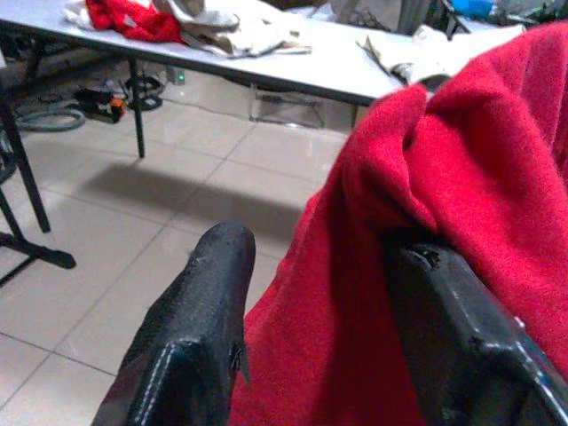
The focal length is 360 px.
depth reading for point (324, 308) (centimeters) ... 9.8
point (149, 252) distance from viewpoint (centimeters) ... 115.4
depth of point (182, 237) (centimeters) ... 122.5
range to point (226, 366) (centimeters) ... 6.3
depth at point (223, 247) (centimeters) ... 8.3
